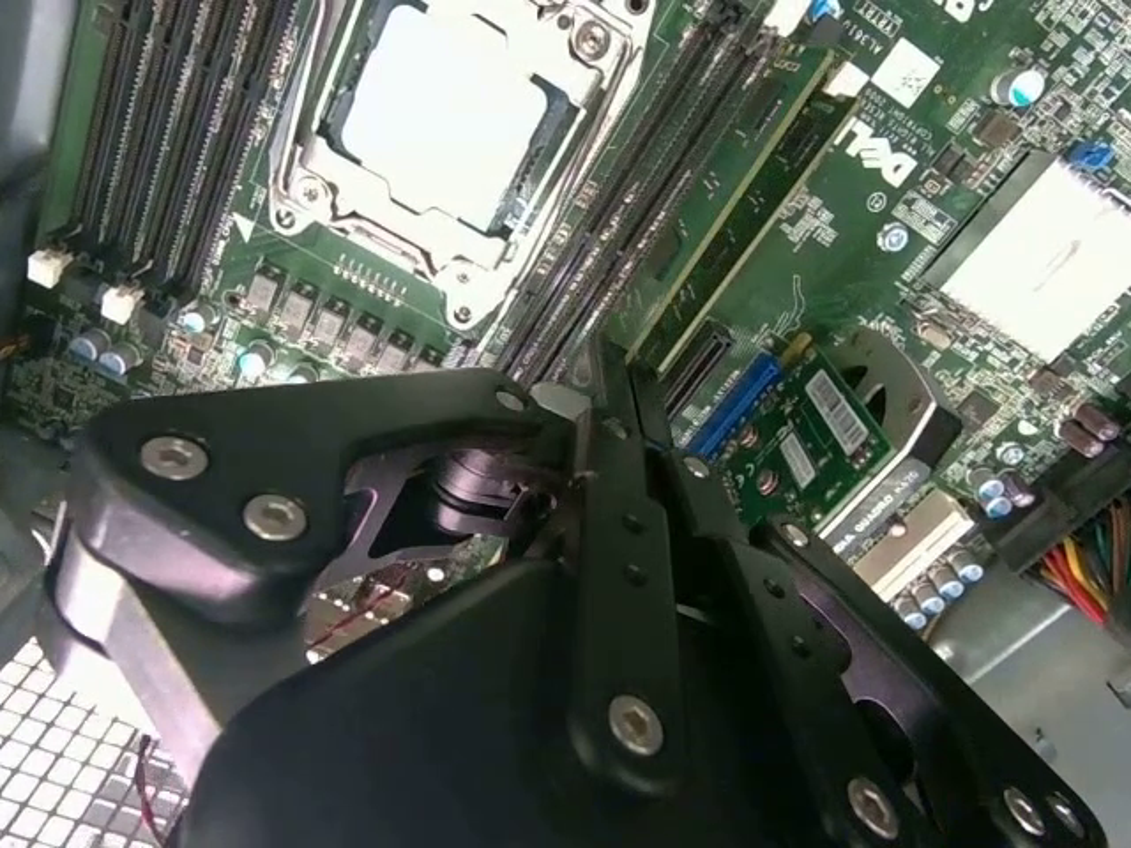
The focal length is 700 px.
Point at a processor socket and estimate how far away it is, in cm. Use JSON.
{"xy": [456, 115], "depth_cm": 17.6}
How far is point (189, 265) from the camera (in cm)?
20.0
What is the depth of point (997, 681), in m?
0.233
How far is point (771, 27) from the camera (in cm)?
15.6
